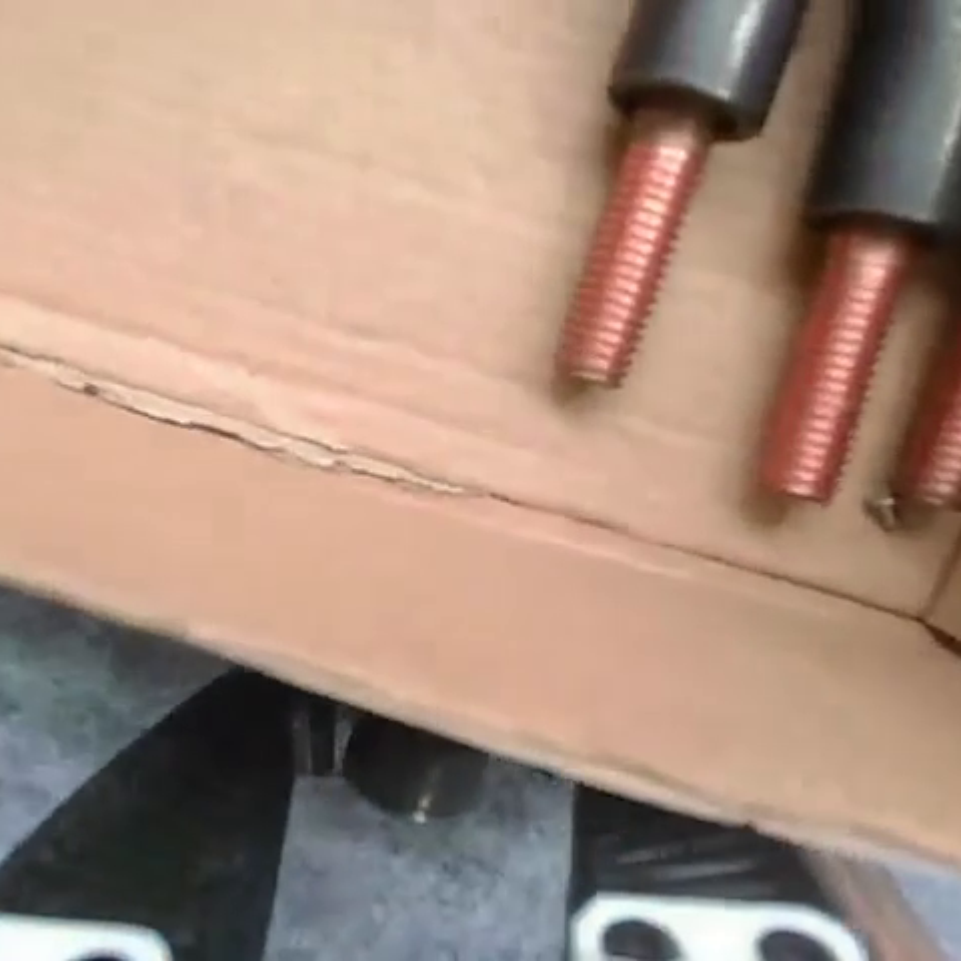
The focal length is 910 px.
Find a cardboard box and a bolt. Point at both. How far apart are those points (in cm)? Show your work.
Cardboard box: pixel (185, 289), depth ≈ 11.3 cm
Bolt: pixel (665, 159), depth ≈ 10.0 cm
Gap across the image ≈ 5.7 cm
Depth gap = 11.3 - 10.0 = 1.3 cm
Total distance = √(gap across the image² + depth gap²) = √(5.7² + 1.3²) = 5.8 cm
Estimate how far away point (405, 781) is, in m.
0.107
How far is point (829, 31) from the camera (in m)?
0.106
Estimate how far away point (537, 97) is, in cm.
10.9
